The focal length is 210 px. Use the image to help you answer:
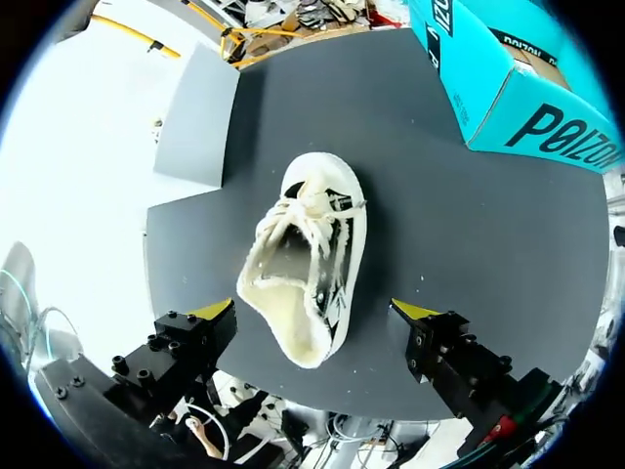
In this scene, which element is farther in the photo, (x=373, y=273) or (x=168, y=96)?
(x=168, y=96)

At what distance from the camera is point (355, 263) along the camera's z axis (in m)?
0.23

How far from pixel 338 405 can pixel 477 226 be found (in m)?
0.33

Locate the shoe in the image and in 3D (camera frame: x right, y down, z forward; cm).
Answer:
(309, 254), at (-0.4, 1.9, 17.9)

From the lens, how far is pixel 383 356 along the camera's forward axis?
224 mm

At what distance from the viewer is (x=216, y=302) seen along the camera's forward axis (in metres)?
0.34

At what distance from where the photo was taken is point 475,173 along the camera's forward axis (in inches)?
7.39

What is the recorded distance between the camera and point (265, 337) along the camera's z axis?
297 millimetres

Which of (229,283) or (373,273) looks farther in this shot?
(229,283)

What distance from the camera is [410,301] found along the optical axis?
0.712ft

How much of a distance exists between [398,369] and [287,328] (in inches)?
6.36

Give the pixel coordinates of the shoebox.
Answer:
(518, 88)

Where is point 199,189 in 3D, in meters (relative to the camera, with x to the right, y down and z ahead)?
(-0.208, -0.078, 0.328)

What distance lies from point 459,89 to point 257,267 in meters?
0.31

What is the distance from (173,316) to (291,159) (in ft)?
0.85

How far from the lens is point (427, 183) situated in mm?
214

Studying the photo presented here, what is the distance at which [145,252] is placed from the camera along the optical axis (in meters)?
0.80

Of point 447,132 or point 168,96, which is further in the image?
point 168,96

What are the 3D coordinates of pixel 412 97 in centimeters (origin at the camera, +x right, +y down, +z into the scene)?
(13.6, -18.7, 21.6)
